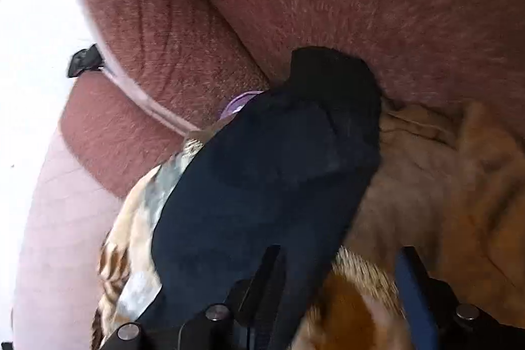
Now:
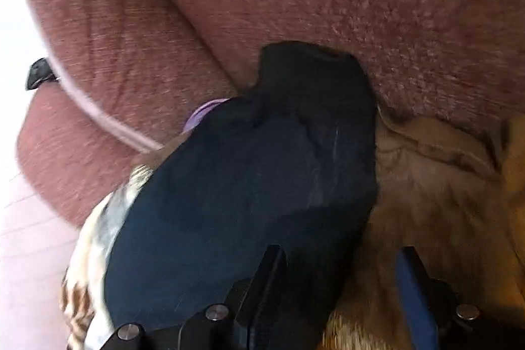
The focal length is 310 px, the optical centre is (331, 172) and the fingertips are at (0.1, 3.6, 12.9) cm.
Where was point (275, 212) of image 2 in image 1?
[298, 176]
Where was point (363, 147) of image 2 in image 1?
[370, 128]
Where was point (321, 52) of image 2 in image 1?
[341, 57]
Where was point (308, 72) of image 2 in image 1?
[329, 71]
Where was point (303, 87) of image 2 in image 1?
[325, 83]
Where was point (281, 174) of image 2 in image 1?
[305, 146]
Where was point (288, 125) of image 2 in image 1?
[313, 109]
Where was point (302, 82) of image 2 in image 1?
[325, 79]
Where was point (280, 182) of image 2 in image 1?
[304, 152]
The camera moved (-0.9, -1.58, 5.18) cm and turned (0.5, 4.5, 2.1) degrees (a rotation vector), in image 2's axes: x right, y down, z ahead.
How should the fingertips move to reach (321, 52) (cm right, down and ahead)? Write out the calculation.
In image 1: (341, 57)
Lens distortion: too large to triangulate
Depth ≈ 16.4 cm
Right of the camera ≈ -0.6 cm
Down from the camera ≈ -6.7 cm
Offset = (right, down, depth) - fingertips = (-0.6, -6.7, 16.4) - (0.1, 3.6, 12.9) = (-0.7, -10.3, 3.5) cm
Between the fingers? no
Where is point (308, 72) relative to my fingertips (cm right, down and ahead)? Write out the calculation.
In image 1: (329, 71)
Lens distortion: small
Corrected for the turn = (329, 71) rotated by (-0.5, -4.5, -2.1) degrees = (301, 74)
Disparity in x = 301 - 308 = -7 px, too small to triangulate
Depth ≈ 17.0 cm
Right of the camera ≈ -1.4 cm
Down from the camera ≈ -5.7 cm
Offset = (right, down, depth) - fingertips = (-1.4, -5.7, 17.0) - (0.1, 3.6, 12.9) = (-1.5, -9.3, 4.1) cm
Between the fingers? no
